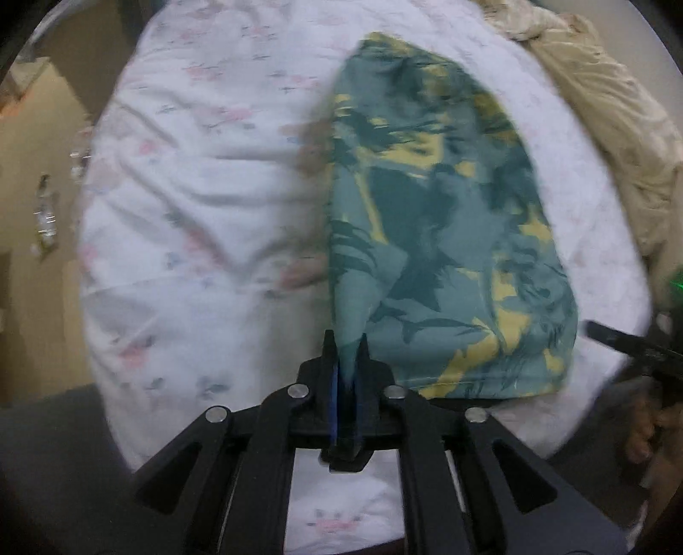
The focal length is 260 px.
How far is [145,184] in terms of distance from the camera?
159 millimetres

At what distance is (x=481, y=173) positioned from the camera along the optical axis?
0.222 meters

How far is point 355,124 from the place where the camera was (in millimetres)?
183

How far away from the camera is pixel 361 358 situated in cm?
9.9

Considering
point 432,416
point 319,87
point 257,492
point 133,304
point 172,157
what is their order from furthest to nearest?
point 319,87 → point 172,157 → point 133,304 → point 432,416 → point 257,492

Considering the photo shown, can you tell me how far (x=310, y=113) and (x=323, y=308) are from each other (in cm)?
17.3

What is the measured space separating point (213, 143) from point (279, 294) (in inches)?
5.56

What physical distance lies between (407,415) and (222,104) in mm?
273

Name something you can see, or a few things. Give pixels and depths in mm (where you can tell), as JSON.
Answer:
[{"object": "pants", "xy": [444, 238], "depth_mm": 188}, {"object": "white floral bedsheet", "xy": [204, 204], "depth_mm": 170}, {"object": "cream duvet", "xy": [615, 128]}]

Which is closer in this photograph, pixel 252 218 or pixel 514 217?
pixel 252 218

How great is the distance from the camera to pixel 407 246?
0.175 m

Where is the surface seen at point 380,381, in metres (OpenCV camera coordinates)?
(0.013, 0.037, 0.086)

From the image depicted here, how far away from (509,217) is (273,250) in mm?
219

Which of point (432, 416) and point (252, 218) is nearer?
point (432, 416)

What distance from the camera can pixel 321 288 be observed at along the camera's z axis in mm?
179

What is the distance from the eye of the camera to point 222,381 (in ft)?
0.489

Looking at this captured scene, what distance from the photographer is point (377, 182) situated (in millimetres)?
180

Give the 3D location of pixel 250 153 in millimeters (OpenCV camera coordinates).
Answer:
(-75, -98, 187)
